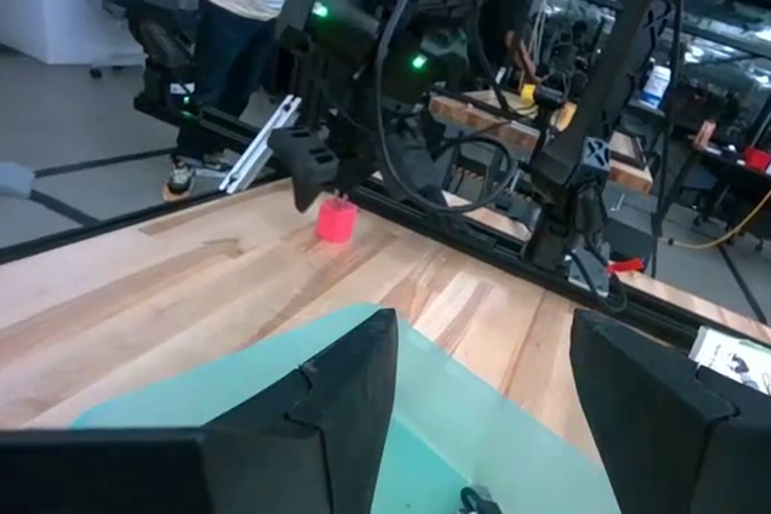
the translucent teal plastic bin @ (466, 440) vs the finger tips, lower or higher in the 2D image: lower
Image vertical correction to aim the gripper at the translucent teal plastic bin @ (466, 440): down
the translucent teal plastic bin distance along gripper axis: 6.1 in
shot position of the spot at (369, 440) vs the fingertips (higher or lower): lower
